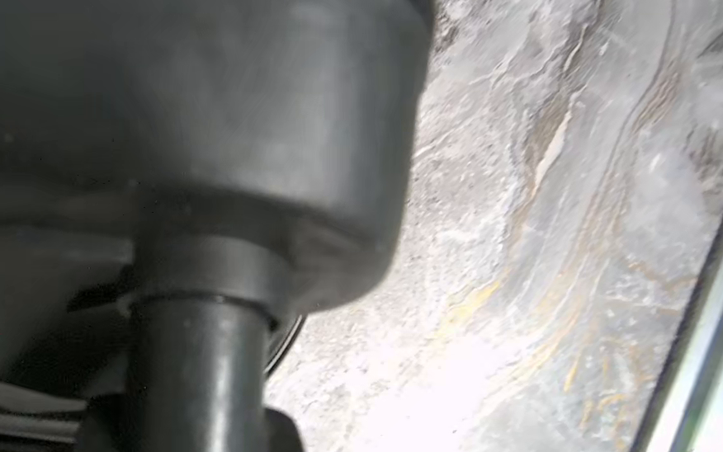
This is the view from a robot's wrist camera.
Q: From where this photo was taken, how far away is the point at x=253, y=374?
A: I'd estimate 0.065 meters.
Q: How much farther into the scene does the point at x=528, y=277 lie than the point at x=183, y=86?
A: Roughly 0.279 meters.
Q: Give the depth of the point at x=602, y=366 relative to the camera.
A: I'd estimate 0.330 meters.
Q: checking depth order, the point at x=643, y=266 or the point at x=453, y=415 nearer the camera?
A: The point at x=453, y=415 is in front.
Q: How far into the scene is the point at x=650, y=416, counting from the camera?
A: The point at x=650, y=416 sits about 0.329 meters away.
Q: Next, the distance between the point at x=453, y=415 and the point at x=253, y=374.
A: About 0.244 meters, straight-line.
